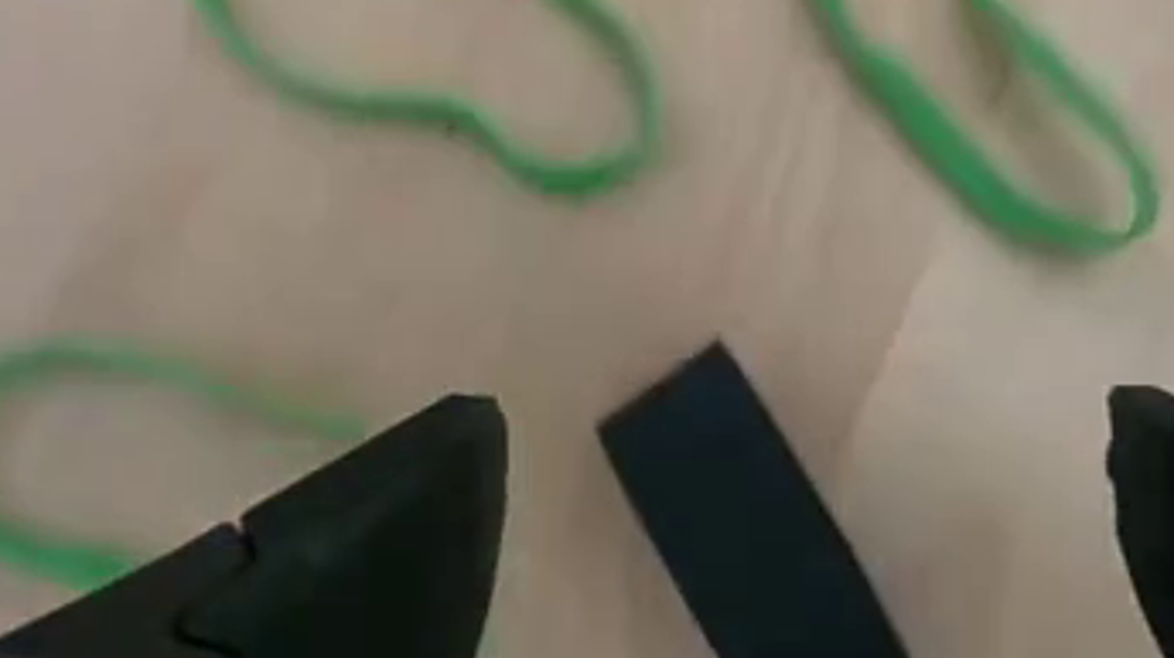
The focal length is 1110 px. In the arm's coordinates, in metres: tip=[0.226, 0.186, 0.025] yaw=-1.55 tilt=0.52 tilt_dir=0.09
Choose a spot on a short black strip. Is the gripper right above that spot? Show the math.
Short black strip: pixel (762, 594)
Where the gripper would land: (792, 428)
Offset right in the image ≈ -0.004 m
Offset up in the image ≈ -0.021 m
Image right, in the arm's axes = (cos(yaw), sin(yaw)) = (cos(-1.55), sin(-1.55)) = (0.021, -1.000)
Image up, in the arm's axes = (-sin(yaw), cos(yaw)) = (1.000, 0.021)
Move = offset right × image right + offset up × image up = -0.004 × (0.021, -1.000) + (-0.021) × (1.000, 0.021) = (-0.021, 0.004) m
Goal = tip + move = (0.226, 0.186) + (-0.021, 0.004) = (0.205, 0.190) m
Length of the move = √((-0.021)² + 0.004²) = 0.021 m
Lined up (within 0.02 m)? 0.021 ≥ 0.02, so no
